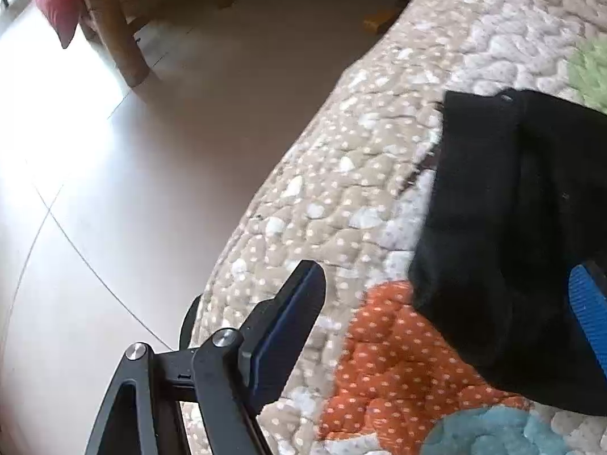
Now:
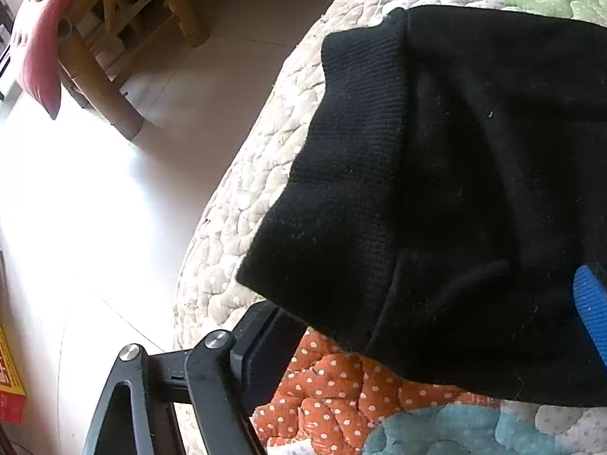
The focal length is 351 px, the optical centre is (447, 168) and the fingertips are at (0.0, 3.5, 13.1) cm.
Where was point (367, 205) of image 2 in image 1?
[485, 258]
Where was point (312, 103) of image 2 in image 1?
[396, 135]
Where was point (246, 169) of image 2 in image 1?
[310, 177]
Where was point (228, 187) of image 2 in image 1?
[284, 187]
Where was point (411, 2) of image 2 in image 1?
[490, 61]
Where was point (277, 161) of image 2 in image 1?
[356, 181]
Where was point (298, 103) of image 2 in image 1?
[378, 129]
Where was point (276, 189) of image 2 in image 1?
[359, 210]
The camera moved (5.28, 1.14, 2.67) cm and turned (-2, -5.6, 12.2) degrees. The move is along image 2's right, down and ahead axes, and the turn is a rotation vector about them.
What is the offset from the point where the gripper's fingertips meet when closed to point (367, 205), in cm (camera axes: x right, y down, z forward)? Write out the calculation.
Match in image 1: (485, 258)
Lens distortion: small
Corrected for the turn = (485, 258) rotated by (2, 5.6, -12.2) degrees = (537, 233)
Disparity in x = 537 - 367 = 170 px
Pixels from centre = 537 - 447 = 90 px
Depth = (focal length * move right - pixels from centre * move ahead) / disparity = (351 * 5.28 - 90 * 2.67) / 170 = (1853.28 - 240.3) / 170 = 1612.98 / 170 = 9.5 cm
Right of the camera = (x - centre x) * depth / focal length = (367 - 447) * 9.5 / 351 = -2.2 cm
Down from the camera = (y - centre y) * depth / focal length = (205 - 168) * 9.5 / 351 = 1.0 cm
Offset = (right, down, depth) - fingertips = (-2.2, 1.0, 9.5) - (0.0, 3.5, 13.1) = (-2.2, -2.5, -3.6) cm
If I closed now, would that point be between the fingertips? no
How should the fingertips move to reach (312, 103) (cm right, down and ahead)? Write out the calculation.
Match in image 1: (396, 135)
Lens distortion: too large to triangulate
Depth by eye: about 16.0 cm
Right of the camera: about -6.6 cm
Down from the camera: about -3.2 cm
Offset = (right, down, depth) - fingertips = (-6.6, -3.2, 16.0) - (0.0, 3.5, 13.1) = (-6.6, -6.7, 2.9) cm
If I closed now, would that point be between the fingertips? no
